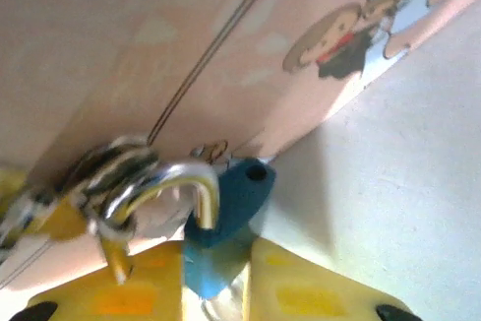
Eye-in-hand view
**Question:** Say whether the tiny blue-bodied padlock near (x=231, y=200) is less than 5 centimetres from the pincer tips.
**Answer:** Yes

